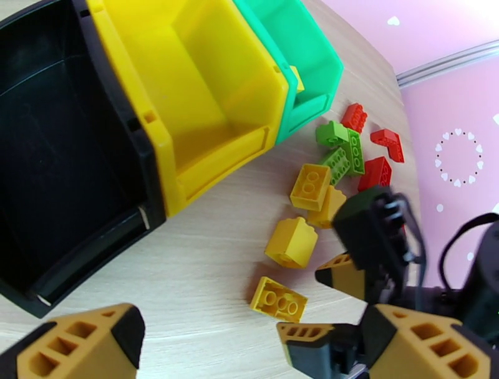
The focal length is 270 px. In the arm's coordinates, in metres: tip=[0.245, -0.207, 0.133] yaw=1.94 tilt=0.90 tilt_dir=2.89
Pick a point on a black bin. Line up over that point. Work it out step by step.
Black bin: at (62, 155)
Going straight down, the gripper lands at: (158, 282)
Error right in the picture: about -0.087 m
Error up in the picture: about 0.088 m
Picture right, in the arm's axes = (cos(yaw), sin(yaw)) = (cos(1.94), sin(1.94)) = (-0.361, 0.933)
Picture up, in the arm's axes = (-sin(yaw), cos(yaw)) = (-0.933, -0.361)
Move = error right * picture right + error up * picture up = -0.087 * (-0.361, 0.933) + 0.088 * (-0.933, -0.361) = (-0.051, -0.113) m
Goal = tip + move = (0.245, -0.207) + (-0.051, -0.113) = (0.194, -0.320) m
Length of the move = sqrt((-0.051)^2 + (-0.113)^2) = 0.124 m
Lined up before moving (within 0.02 m)? 0.124 >= 0.02, so no
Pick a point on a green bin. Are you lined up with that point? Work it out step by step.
Green bin: at (312, 62)
Going straight down, the gripper lands at: (158, 282)
Error right in the picture: about 0.140 m
Error up in the picture: about 0.241 m
Picture right, in the arm's axes = (cos(yaw), sin(yaw)) = (cos(1.94), sin(1.94)) = (-0.361, 0.933)
Picture up, in the arm's axes = (-sin(yaw), cos(yaw)) = (-0.933, -0.361)
Move = error right * picture right + error up * picture up = 0.140 * (-0.361, 0.933) + 0.241 * (-0.933, -0.361) = (-0.275, 0.044) m
Goal = tip + move = (0.245, -0.207) + (-0.275, 0.044) = (-0.030, -0.163) m
Length of the move = sqrt((-0.275)^2 + 0.044^2) = 0.278 m
Lined up (within 0.02 m)? 0.278 >= 0.02, so no
